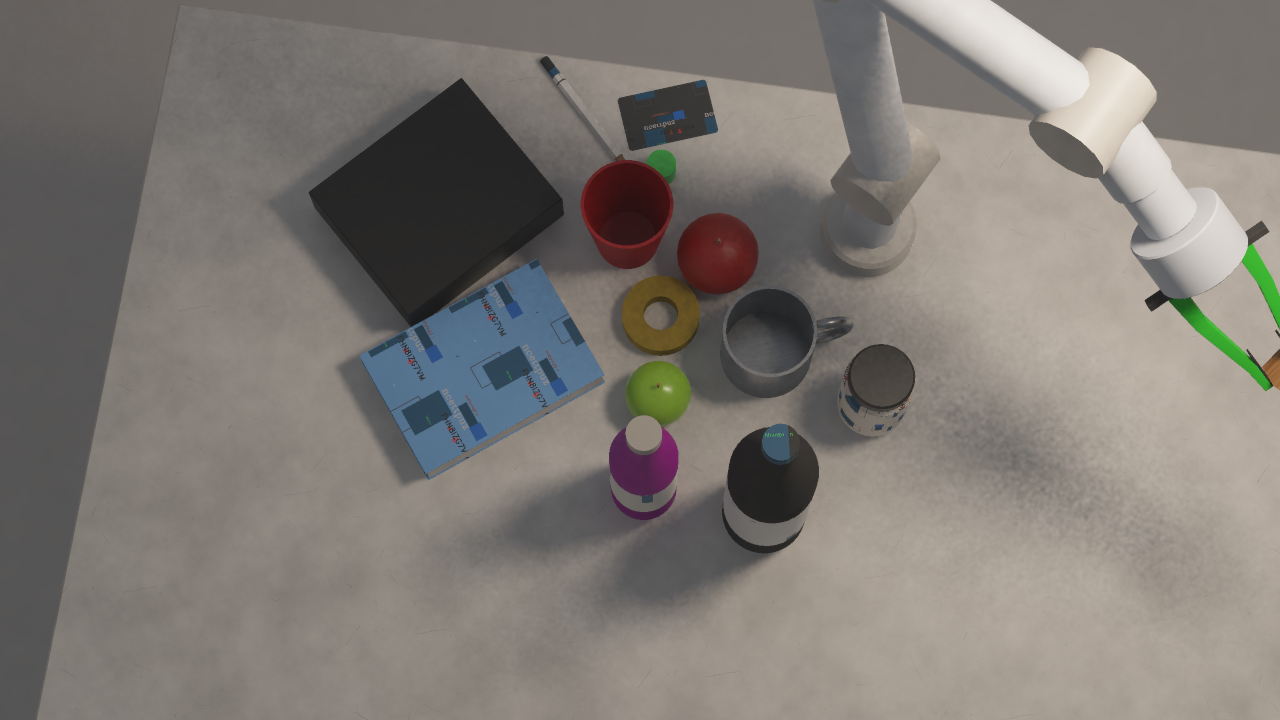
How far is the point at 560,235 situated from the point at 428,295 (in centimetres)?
14.7

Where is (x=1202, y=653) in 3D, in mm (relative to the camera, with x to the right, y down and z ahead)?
(504, 263, 2334)

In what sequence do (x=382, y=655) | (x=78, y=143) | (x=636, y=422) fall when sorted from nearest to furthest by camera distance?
(x=636, y=422) → (x=382, y=655) → (x=78, y=143)

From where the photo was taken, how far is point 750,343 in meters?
2.399

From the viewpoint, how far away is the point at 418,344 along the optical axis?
93.41 inches

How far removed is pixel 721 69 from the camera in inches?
127.67

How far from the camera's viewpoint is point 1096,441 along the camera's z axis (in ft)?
7.812

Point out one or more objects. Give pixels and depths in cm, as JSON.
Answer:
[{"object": "cap", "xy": [663, 164], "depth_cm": 241.6}, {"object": "cup", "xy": [627, 211], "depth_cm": 243.0}]

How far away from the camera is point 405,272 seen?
2367mm

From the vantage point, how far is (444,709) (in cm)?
232.3

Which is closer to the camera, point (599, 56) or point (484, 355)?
point (484, 355)

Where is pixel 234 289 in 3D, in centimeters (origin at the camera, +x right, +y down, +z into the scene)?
(-37.6, -6.5, 241.7)

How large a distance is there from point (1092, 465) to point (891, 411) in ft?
0.700

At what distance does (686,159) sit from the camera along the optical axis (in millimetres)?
2447

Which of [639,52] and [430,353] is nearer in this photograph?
[430,353]

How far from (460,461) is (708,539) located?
237mm

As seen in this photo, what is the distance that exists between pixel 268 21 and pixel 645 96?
36.7 centimetres

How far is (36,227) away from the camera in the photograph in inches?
125.74
